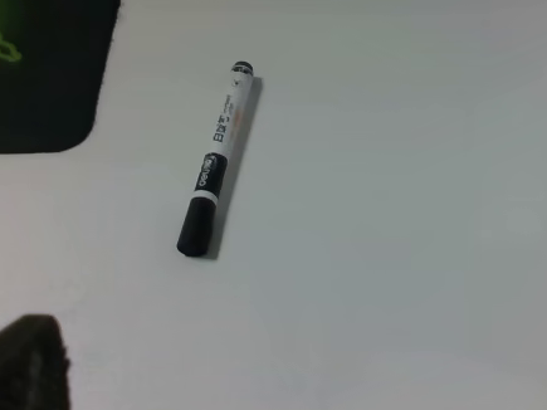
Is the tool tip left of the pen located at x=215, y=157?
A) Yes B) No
B) No

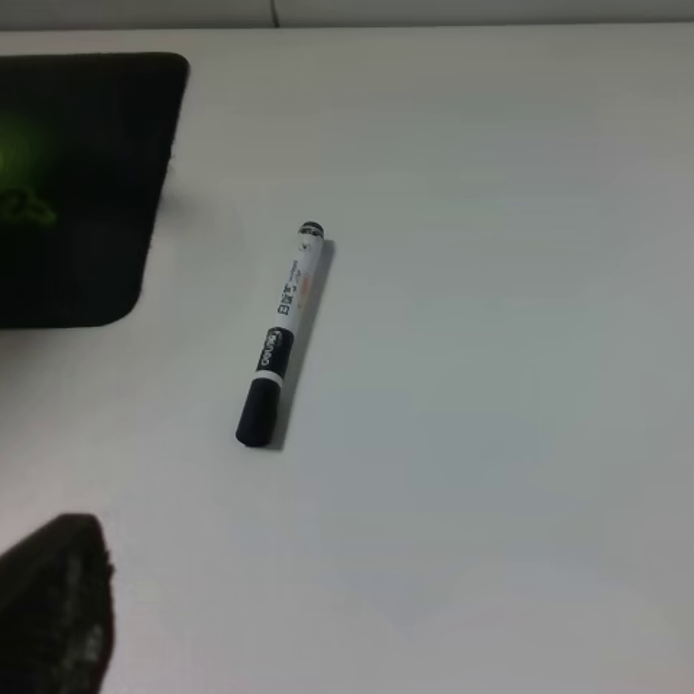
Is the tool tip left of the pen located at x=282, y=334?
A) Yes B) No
B) No

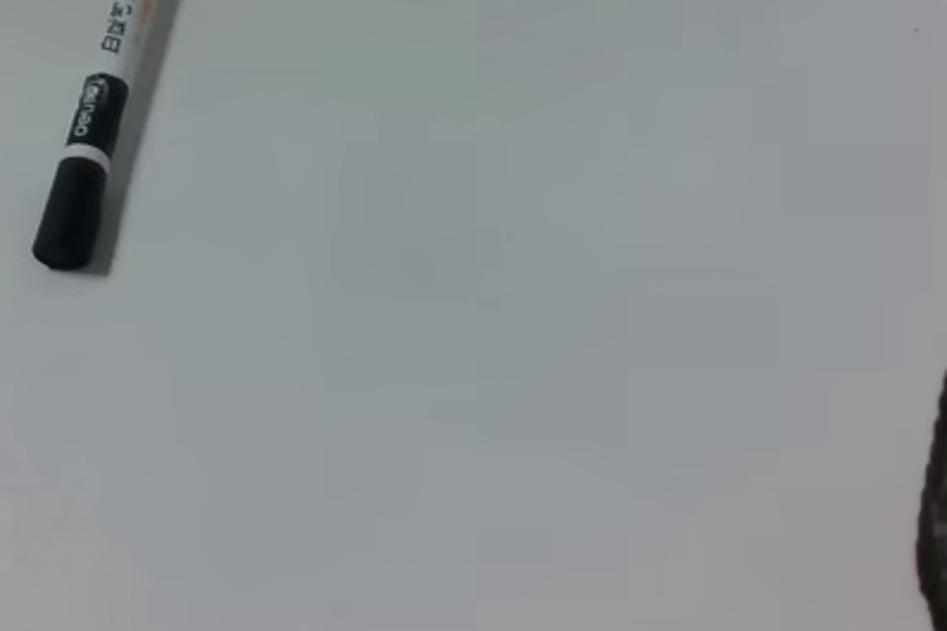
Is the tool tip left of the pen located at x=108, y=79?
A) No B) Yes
A) No

